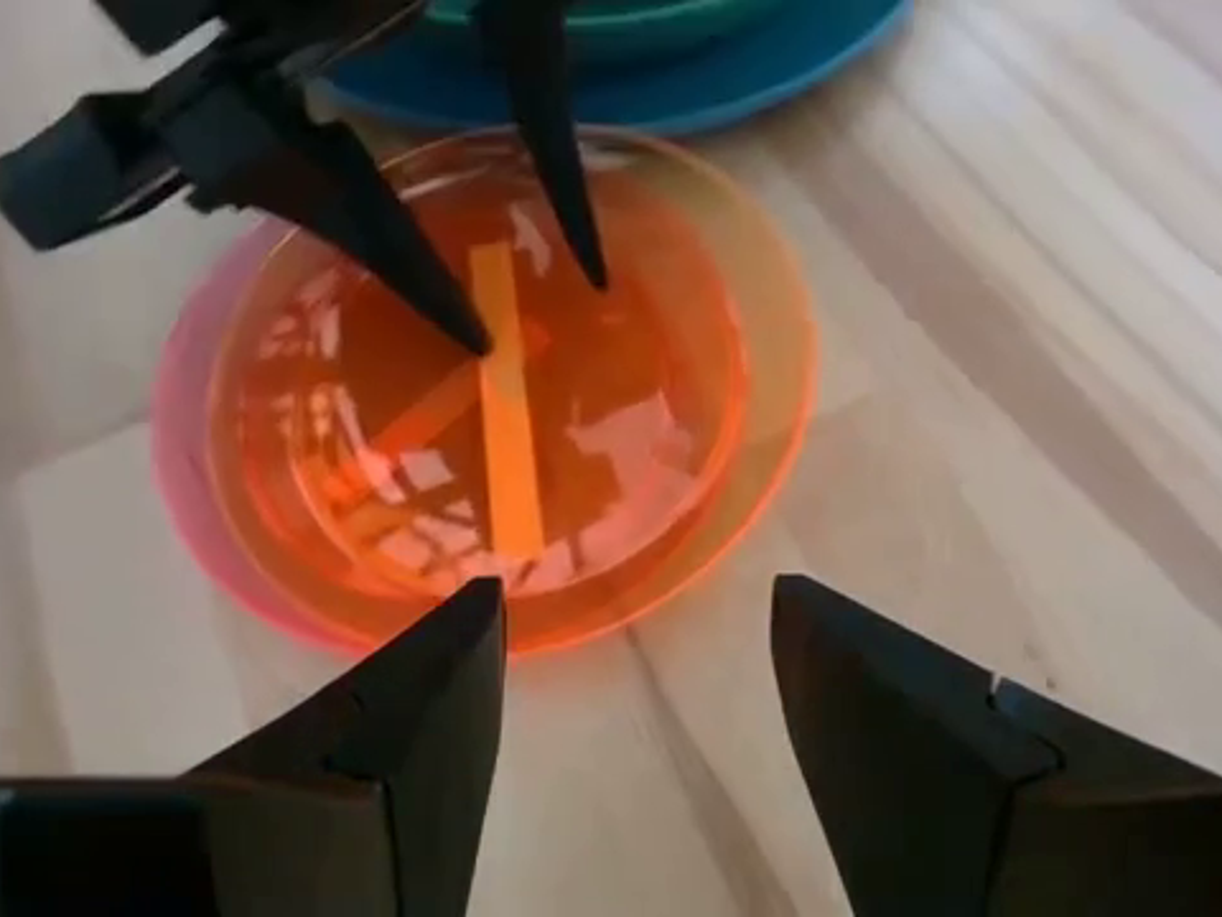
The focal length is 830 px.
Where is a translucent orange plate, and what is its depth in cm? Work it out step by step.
Location: (563, 467)
Edges: (161, 392), (808, 392)
Apparent size = 808 - 161 = 647 px
Physical size ≈ 18.0 cm
Depth = focal length * physical size / apparent size = 830 * 18.0 / 647 = 23.1 cm
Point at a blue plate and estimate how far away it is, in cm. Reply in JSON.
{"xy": [411, 85], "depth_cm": 26.1}
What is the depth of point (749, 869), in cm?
17.4
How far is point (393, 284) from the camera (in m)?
0.21
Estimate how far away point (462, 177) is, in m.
0.26
